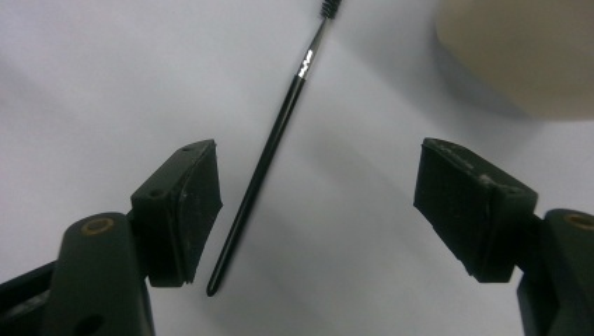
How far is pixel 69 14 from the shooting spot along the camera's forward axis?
0.147 m

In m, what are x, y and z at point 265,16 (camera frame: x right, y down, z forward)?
(-0.015, -0.072, 0.144)

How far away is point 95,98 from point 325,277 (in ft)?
0.474

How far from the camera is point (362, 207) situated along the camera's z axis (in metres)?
0.149

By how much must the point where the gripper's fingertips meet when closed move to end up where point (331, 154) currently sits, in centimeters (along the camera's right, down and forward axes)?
(0.8, -1.3, 3.5)

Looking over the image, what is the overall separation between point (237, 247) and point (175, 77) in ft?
0.290

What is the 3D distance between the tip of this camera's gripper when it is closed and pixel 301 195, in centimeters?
3.8

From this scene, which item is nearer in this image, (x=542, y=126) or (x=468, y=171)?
(x=468, y=171)

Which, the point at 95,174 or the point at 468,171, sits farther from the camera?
the point at 95,174

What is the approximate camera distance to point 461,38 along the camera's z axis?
12.1 centimetres

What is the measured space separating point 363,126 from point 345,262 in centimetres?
6.7

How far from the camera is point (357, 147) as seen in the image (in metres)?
0.147

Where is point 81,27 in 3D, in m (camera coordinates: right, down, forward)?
(-0.105, -0.069, 0.148)

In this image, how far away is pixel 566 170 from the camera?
0.144m

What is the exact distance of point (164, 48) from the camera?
14.7 cm

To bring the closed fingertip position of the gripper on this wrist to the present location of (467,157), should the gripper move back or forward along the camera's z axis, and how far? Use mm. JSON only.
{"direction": "back", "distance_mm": 24}

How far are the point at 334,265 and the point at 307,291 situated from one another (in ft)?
0.063

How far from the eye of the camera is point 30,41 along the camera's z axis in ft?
0.488

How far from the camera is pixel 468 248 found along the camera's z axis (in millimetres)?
81

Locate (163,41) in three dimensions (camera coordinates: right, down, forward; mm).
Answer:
(-65, -61, 147)

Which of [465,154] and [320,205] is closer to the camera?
[465,154]

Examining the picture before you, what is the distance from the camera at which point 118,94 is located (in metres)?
0.149

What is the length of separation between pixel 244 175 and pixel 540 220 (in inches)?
4.51

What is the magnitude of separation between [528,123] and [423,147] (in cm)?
8.2

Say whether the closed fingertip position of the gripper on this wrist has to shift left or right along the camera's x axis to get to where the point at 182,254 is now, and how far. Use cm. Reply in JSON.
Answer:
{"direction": "left", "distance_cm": 3.6}
